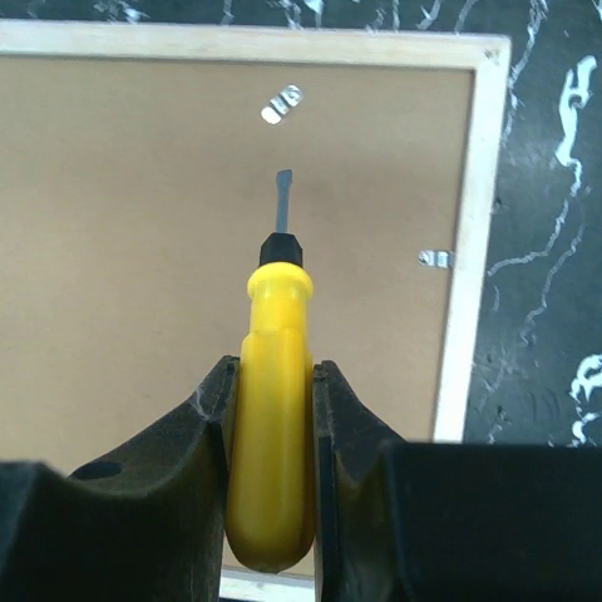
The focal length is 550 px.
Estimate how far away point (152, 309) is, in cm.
31.4
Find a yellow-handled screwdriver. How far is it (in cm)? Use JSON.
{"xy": [271, 470], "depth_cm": 11.3}
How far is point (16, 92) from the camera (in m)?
0.293
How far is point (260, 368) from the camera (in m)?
0.129
